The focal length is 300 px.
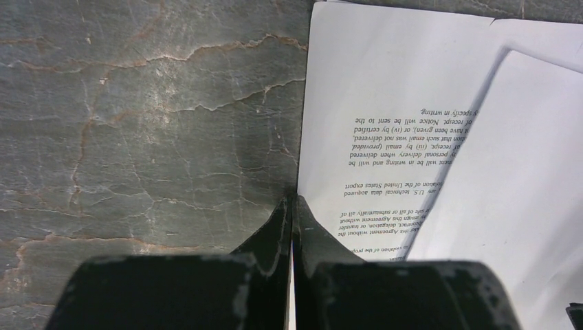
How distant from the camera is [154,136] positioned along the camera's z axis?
126 millimetres

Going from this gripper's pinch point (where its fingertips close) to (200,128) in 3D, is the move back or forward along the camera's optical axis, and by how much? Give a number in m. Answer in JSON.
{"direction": "back", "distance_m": 0.021}

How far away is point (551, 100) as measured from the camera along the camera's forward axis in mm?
148

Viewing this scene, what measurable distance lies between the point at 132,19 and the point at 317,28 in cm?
6.9

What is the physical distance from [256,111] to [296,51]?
0.097 ft

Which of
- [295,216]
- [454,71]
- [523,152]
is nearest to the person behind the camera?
[295,216]

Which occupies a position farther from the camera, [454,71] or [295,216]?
[454,71]

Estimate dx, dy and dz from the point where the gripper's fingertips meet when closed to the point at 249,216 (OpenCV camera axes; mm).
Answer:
(-22, 7, 2)

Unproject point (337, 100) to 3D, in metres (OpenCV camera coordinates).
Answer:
(0.018, -0.029, 0.132)

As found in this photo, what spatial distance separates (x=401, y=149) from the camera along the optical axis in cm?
14.8

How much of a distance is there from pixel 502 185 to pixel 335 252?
0.453 ft

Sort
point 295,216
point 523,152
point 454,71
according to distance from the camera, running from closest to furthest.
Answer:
point 295,216 → point 454,71 → point 523,152

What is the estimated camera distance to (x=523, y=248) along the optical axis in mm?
194

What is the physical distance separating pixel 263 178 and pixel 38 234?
108mm

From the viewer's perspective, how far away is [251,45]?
11.7 centimetres

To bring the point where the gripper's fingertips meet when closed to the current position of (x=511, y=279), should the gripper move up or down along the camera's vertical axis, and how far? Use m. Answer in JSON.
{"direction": "down", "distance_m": 0.061}

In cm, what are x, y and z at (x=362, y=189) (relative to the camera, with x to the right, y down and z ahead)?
(3.4, 1.2, 15.5)

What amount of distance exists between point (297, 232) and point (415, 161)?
0.281 feet

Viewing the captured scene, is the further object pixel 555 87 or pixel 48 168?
pixel 555 87

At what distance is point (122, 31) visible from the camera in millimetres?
108

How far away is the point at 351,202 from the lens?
0.16 m

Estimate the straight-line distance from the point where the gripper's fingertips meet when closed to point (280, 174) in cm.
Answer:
1.6

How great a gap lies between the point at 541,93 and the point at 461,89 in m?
0.04

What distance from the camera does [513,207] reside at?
176 millimetres

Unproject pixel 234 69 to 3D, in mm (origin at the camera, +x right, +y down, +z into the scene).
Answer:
(-25, -39, 120)

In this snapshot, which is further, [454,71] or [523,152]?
[523,152]

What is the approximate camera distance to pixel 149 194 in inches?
5.43
